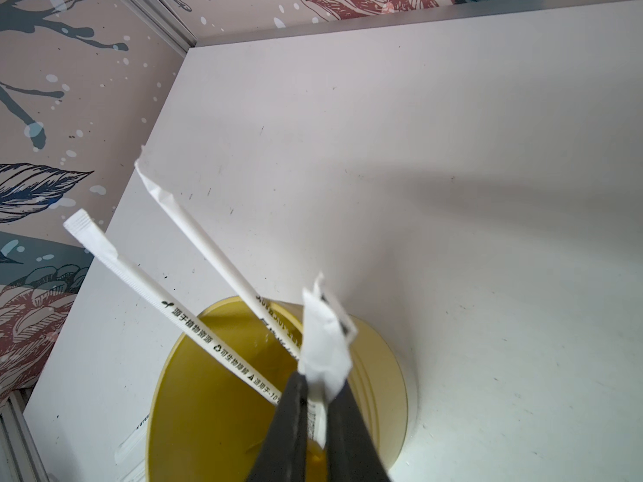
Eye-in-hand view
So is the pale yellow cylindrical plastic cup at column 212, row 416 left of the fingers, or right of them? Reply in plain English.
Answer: Compared with the jaws, the pale yellow cylindrical plastic cup at column 212, row 416 is off to the left.
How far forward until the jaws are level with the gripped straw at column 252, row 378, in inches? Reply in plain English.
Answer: For the fingertips to be even with the gripped straw at column 252, row 378, the arm must advance 2.1 in.
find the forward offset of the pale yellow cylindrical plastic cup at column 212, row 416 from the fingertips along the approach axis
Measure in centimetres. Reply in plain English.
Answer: For the fingertips to be even with the pale yellow cylindrical plastic cup at column 212, row 416, the arm must advance 4.7 cm.
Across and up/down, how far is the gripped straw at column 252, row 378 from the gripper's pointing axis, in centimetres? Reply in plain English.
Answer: Aligning the claw with the gripped straw at column 252, row 378 in the gripper's own frame takes 3.7 cm left and 6.9 cm down.
